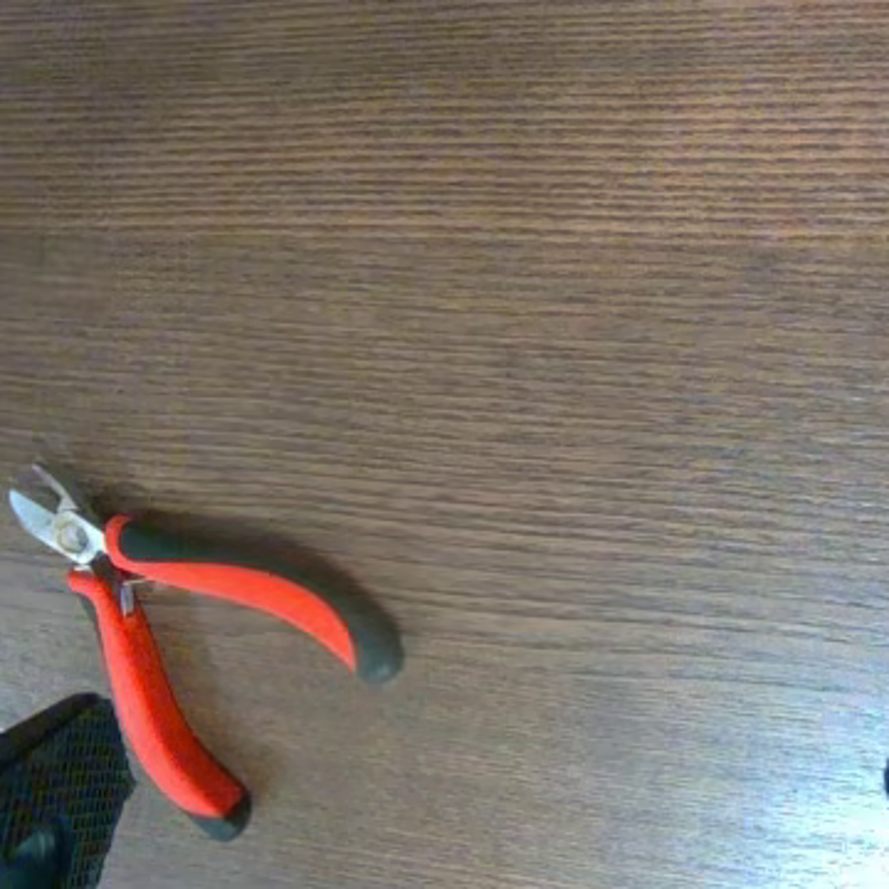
> The gripper needs to line up with the pliers; what side-to-side move does that take, in centimeters? A rough figure will do. Answer in JSON. Count right as positive.
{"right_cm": -10}
> Depth to the pliers, please. Measure in centimeters. A rough figure will do. Answer in JSON.
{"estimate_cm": 20}
